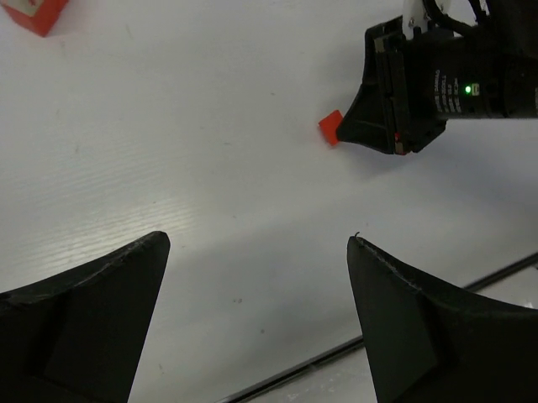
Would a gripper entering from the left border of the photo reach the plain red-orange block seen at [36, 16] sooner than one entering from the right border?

yes

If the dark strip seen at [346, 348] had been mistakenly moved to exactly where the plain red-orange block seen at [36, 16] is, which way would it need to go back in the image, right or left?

right

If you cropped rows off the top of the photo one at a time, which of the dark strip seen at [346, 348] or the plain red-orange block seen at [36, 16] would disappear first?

the plain red-orange block

